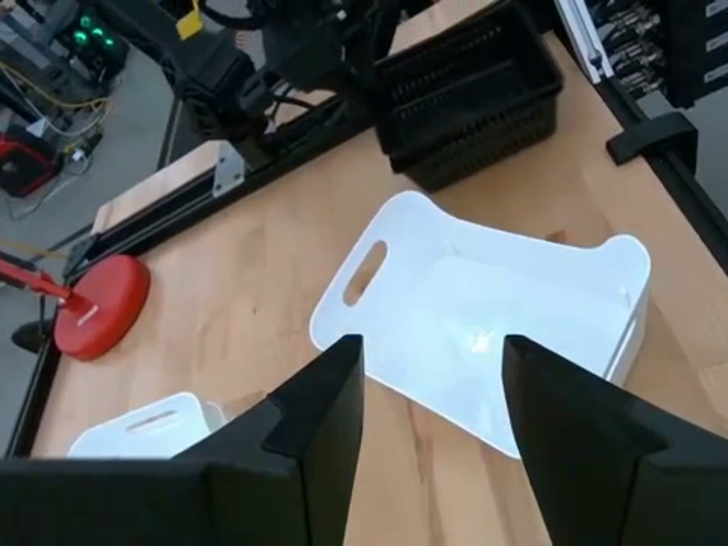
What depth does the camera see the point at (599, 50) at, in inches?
Roughly 17 inches.
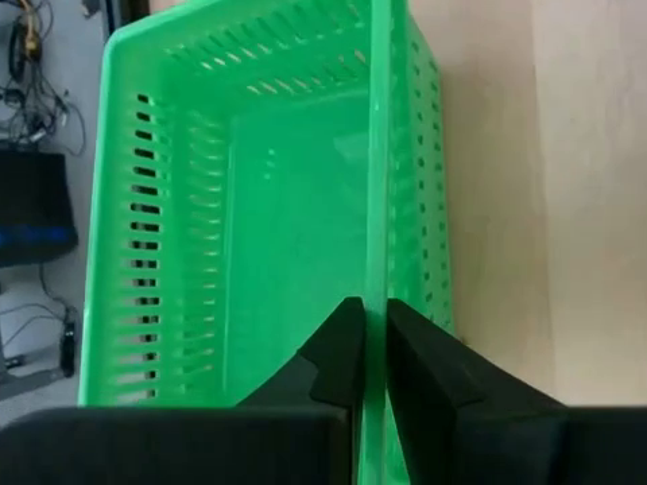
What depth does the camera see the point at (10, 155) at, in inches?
Roughly 61 inches.
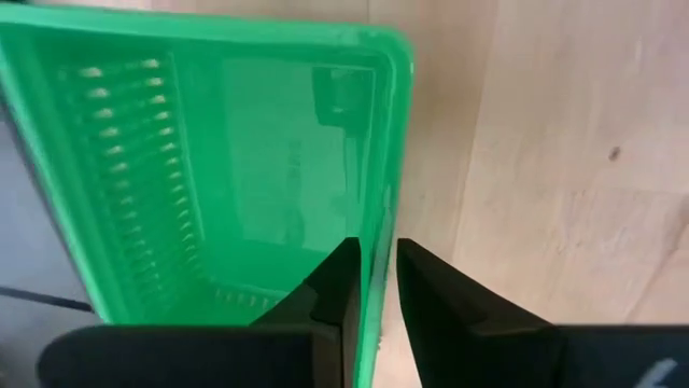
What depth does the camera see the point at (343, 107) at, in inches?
Roughly 6 inches.
